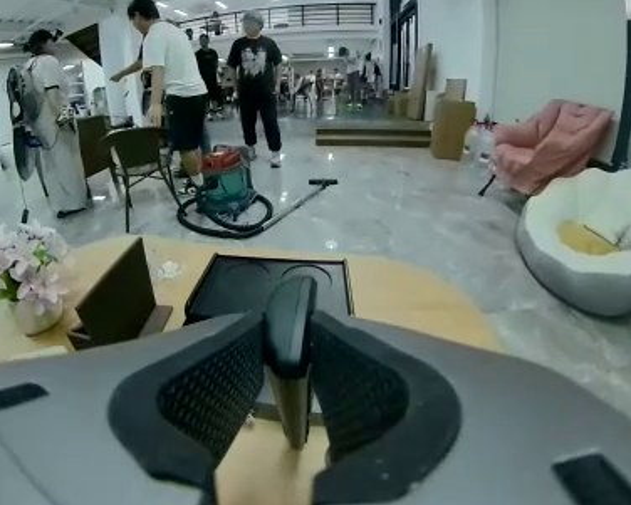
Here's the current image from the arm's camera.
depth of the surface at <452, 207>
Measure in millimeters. 1799 mm.
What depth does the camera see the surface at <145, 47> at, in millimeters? 1104 mm.
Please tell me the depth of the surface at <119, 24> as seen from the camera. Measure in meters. 2.455 m.
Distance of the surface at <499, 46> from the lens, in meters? 1.976 m.
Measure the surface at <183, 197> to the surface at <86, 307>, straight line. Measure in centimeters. 192.9 cm.
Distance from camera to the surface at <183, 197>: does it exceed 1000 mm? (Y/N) Y.
